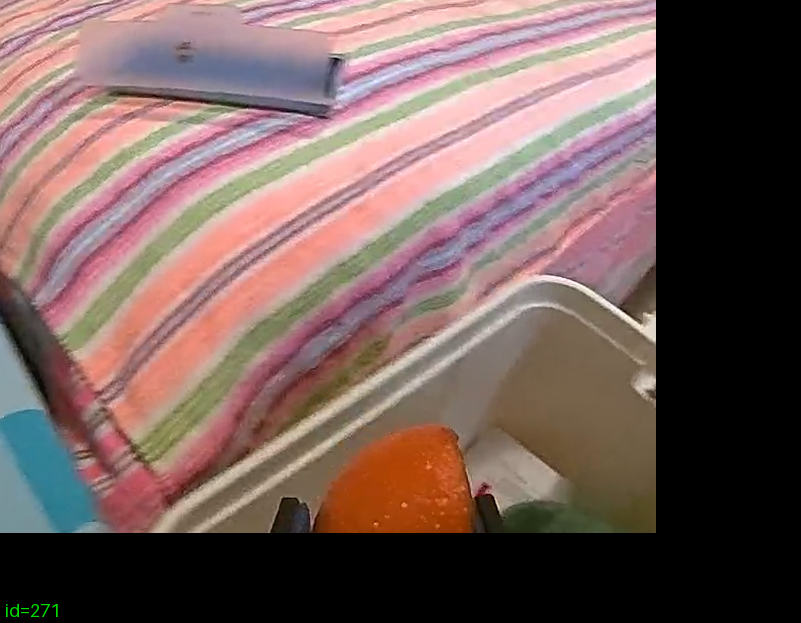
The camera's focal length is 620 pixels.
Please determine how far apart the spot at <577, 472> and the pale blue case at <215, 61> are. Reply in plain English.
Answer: The 3D distance between the spot at <577, 472> and the pale blue case at <215, 61> comes to 28.3 cm.
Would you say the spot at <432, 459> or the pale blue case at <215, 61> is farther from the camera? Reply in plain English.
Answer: Of the spot at <432, 459> and the pale blue case at <215, 61>, the camera is farther from the pale blue case at <215, 61>.
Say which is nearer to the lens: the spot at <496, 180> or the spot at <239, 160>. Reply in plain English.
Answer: Looking at the spot at <496, 180> and the spot at <239, 160>, what sits nearer the lens is the spot at <239, 160>.
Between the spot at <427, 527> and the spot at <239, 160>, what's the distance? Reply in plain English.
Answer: Between the spot at <427, 527> and the spot at <239, 160>, the distance is 24.2 cm.
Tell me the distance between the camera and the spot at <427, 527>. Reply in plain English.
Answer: The distance between the lens and the spot at <427, 527> is 9.5 cm.
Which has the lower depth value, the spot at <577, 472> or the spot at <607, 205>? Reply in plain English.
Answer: The nearer to the camera, of the spot at <577, 472> and the spot at <607, 205>, is the spot at <577, 472>.
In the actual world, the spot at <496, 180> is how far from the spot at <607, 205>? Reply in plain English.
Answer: The segment joining the spot at <496, 180> and the spot at <607, 205> has a length of 21.4 cm.
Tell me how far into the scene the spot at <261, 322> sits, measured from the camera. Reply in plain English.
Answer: The range from the camera to the spot at <261, 322> is 26.8 cm.
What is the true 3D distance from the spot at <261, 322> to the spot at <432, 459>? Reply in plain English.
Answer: The estimated distance from the spot at <432, 459> to the spot at <261, 322> is 17.1 cm.
